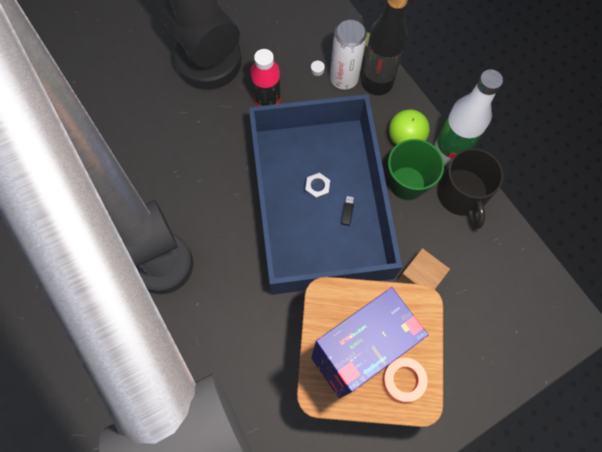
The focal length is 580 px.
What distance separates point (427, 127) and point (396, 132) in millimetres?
53

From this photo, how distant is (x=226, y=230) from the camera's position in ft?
3.144

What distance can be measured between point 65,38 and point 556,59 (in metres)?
1.610

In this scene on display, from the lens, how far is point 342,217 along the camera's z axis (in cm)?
95.6

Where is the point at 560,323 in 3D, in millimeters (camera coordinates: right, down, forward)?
(413, 155, 915)

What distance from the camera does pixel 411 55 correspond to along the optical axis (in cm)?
197.5

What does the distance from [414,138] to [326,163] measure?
0.508ft

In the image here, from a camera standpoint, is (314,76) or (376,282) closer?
(376,282)

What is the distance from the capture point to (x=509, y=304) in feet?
3.030

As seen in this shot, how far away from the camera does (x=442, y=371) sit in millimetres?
744

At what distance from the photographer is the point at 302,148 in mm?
1006

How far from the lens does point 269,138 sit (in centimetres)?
101.1

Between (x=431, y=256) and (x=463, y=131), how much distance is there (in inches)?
7.76

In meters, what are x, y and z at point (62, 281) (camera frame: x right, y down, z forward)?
(-0.140, 0.032, 0.337)

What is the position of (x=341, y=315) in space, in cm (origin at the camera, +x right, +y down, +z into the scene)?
(5.4, 11.9, 76.7)

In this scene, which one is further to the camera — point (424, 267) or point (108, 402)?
point (424, 267)

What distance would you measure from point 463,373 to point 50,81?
70.5cm

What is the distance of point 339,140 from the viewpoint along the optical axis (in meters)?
1.012

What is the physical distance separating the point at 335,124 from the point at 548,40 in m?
1.349

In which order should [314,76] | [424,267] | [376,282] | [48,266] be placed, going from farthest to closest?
1. [314,76]
2. [424,267]
3. [376,282]
4. [48,266]

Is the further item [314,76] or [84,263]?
[314,76]

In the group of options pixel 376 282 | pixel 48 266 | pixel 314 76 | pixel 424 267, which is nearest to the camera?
pixel 48 266

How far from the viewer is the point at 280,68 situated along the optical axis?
106.2cm
